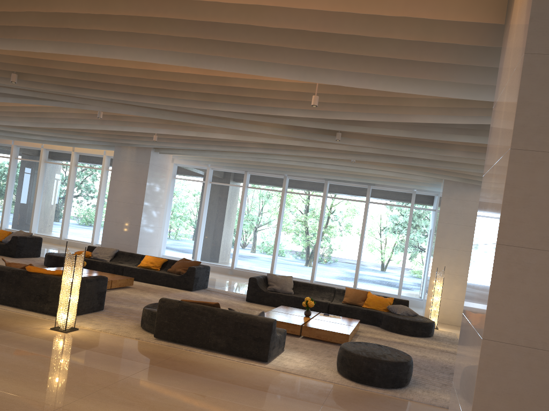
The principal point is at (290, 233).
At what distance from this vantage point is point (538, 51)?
306 centimetres

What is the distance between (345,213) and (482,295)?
12.0m

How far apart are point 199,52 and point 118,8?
920 millimetres

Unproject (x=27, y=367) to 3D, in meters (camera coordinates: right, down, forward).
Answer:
(-2.69, 1.37, 4.85)

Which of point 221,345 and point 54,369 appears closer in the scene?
point 54,369

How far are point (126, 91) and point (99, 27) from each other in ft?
8.05

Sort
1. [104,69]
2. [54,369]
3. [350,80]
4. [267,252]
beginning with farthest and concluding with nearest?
[267,252] → [104,69] → [350,80] → [54,369]

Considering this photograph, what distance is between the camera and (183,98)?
7.51m

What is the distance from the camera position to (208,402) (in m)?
4.61

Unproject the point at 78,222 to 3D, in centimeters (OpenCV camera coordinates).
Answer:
(-795, -39, 1775)

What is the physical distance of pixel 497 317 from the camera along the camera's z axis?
3.07 metres

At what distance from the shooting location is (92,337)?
625 cm

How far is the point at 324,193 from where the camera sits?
1523 centimetres

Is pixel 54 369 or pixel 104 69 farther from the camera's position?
pixel 104 69

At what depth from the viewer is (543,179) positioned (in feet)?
9.94

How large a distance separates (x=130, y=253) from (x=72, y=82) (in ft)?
18.2

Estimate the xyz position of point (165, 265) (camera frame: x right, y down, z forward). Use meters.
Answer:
(-3.17, 0.83, 12.01)

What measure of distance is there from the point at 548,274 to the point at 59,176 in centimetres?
1841

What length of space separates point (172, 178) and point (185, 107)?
8953 mm

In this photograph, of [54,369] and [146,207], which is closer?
[54,369]

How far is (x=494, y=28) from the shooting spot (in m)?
4.46

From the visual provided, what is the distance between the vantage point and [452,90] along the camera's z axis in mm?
5328

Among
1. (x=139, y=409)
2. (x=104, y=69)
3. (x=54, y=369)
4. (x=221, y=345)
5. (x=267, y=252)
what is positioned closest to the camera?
(x=139, y=409)
